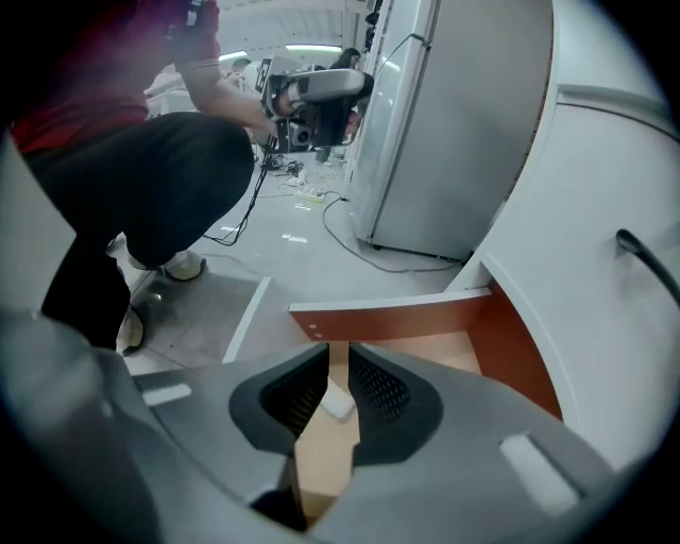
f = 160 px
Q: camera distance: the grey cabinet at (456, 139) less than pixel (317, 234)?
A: yes
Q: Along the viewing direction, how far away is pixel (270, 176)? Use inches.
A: 45.0
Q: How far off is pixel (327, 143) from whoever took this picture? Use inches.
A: 7.6
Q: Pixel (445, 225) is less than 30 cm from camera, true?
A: no
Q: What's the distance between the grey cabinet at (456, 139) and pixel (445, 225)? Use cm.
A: 30.1
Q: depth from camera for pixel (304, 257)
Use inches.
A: 20.4
